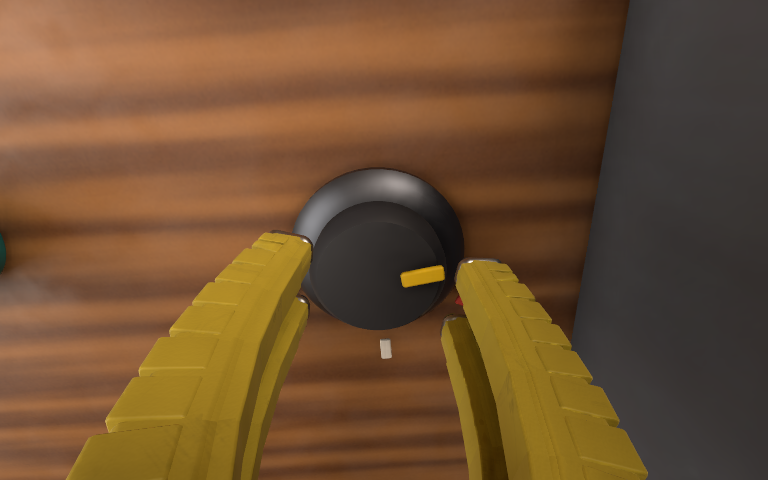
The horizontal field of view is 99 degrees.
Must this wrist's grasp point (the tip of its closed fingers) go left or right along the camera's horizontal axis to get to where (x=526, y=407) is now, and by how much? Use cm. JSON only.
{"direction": "right", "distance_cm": 3.4}

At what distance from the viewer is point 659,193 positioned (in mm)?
177

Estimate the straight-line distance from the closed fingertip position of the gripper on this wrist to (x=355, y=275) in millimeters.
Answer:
55

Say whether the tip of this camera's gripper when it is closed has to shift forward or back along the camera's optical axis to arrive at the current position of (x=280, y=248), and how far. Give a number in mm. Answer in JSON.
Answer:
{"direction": "back", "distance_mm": 21}

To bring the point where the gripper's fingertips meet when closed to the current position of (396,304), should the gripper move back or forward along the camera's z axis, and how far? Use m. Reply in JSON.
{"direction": "forward", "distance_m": 0.062}

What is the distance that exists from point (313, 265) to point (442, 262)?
80mm

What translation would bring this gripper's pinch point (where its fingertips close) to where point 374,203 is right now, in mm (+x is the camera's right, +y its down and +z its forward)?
(-4, -47, 59)

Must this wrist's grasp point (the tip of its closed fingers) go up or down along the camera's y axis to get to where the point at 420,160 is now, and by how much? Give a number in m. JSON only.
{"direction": "up", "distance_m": 0.077}

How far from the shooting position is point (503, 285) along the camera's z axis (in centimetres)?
12.1

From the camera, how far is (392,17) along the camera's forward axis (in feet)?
0.616

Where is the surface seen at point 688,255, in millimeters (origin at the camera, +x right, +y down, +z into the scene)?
(150, 8, 163)

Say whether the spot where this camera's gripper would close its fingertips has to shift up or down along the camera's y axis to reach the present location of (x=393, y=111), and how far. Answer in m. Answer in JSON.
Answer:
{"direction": "up", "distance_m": 0.105}

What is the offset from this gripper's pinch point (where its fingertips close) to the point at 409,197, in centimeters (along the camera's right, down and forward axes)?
(1.8, -5.1, 6.5)

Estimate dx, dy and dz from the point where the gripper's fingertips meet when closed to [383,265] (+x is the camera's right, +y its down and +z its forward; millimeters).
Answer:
(1, -9, 51)

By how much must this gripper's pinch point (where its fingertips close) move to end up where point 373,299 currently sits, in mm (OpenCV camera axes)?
(-5, 13, 60)

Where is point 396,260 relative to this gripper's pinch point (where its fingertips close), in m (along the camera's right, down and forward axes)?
(0.009, -0.012, 0.050)

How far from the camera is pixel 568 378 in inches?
3.29

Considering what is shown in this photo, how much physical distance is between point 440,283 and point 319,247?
0.079 meters

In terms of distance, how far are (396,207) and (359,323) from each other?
0.260 ft

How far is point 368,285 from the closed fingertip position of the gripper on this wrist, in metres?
0.057
